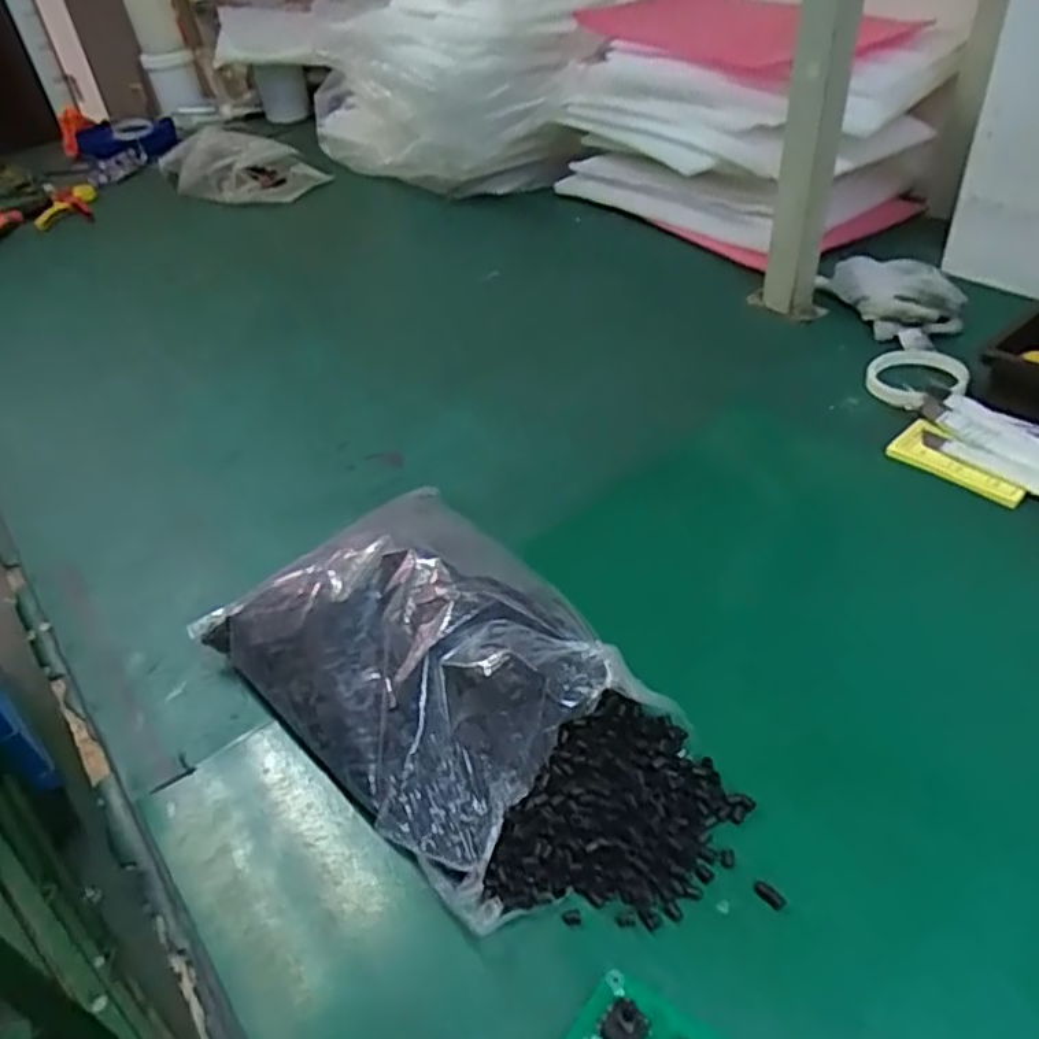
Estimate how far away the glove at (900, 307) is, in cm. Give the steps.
Edges: (814, 282), (962, 319)
True size: about 16.5 cm
Apparent size = sqrt((962 - 814)^2 + (319 - 282)^2) = 153 px
Focal length: about 790 px
Distance = focal length * true size / apparent size = 790 * 16.5 / 153 = 85.2 cm
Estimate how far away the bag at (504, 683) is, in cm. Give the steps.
Edges: (319, 544), (674, 920)
True size: about 31.5 cm
Apparent size = sqrt((674 - 319)^2 + (920 - 544)^2) = 517 px
Distance = focal length * true size / apparent size = 790 * 31.5 / 517 = 48.1 cm
